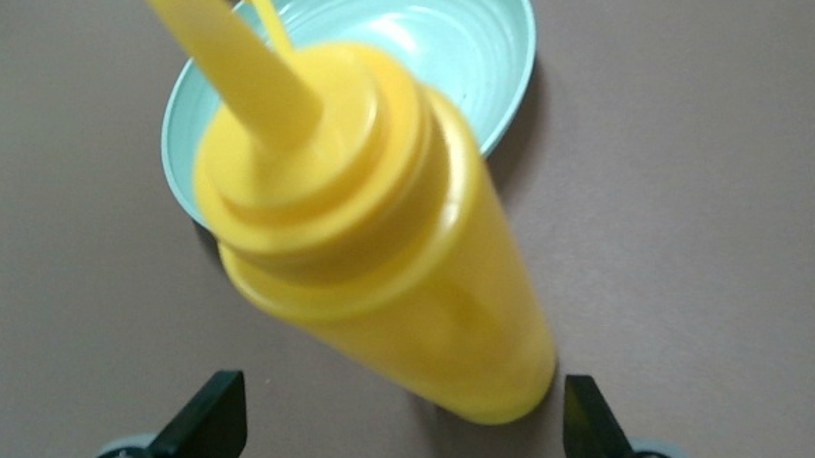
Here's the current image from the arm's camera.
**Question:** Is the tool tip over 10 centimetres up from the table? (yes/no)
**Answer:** no

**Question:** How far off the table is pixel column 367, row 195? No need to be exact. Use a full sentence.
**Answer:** Measured up from the table, pixel column 367, row 195 is at 15 centimetres.

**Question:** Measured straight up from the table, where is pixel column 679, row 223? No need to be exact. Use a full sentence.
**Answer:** Measured up from the table, pixel column 679, row 223 is at 0 centimetres.

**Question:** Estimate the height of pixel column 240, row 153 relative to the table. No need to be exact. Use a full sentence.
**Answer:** Pixel column 240, row 153 is 15 centimetres above the table.

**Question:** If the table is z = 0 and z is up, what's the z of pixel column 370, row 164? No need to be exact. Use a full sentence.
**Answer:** Relative to the table, the height of pixel column 370, row 164 is 15 centimetres.

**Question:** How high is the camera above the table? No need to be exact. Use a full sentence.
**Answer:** The camera is 21 centimetres above the table.

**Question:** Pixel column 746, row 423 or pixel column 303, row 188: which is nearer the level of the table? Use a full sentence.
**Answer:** The one that's lower is pixel column 746, row 423.

